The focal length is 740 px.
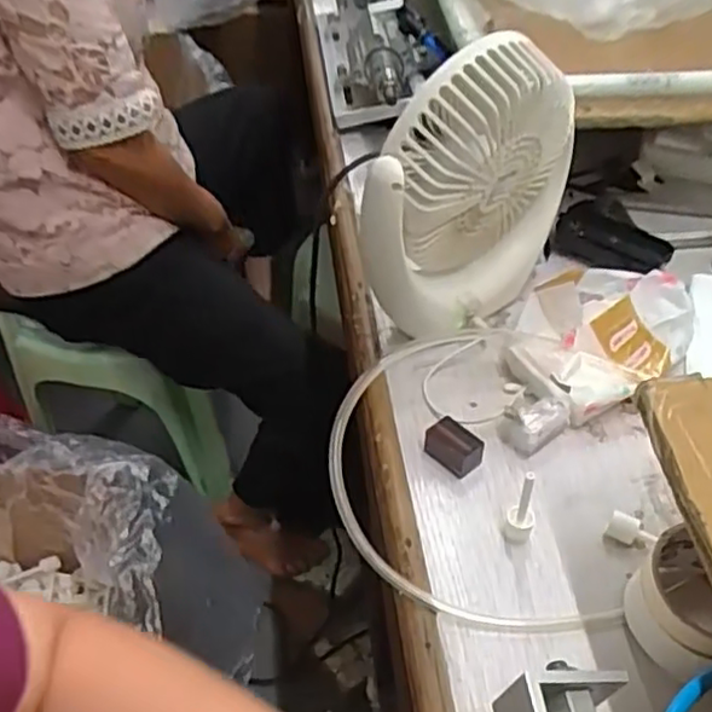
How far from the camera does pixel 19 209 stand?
0.905 m

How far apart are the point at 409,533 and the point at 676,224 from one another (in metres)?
0.479

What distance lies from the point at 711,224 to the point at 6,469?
0.794 meters

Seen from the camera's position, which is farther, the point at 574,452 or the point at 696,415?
the point at 574,452

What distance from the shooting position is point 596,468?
21.02 inches

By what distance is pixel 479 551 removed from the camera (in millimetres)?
479

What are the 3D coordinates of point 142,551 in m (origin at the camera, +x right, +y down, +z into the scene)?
(-0.207, 0.204, 0.757)

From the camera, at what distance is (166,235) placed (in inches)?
38.42

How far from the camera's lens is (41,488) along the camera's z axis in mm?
885

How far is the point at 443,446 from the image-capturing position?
1.735 ft

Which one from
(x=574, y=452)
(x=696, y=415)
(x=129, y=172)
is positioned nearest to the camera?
(x=696, y=415)

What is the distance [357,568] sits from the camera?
3.812 feet

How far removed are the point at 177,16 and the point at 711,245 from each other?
4.791 ft

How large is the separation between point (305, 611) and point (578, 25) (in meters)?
0.875

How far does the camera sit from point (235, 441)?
1115 millimetres

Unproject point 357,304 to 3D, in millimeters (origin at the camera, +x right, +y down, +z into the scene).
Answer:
(8, -36, 658)

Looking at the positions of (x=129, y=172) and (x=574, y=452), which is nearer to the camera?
(x=574, y=452)

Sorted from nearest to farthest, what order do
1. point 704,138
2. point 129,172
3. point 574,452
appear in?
point 574,452 → point 704,138 → point 129,172

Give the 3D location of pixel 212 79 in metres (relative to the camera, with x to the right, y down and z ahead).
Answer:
(-0.237, -0.472, 1.537)

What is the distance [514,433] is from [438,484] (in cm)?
7.1

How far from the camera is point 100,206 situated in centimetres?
93.6

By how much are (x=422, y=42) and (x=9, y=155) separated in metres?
0.436
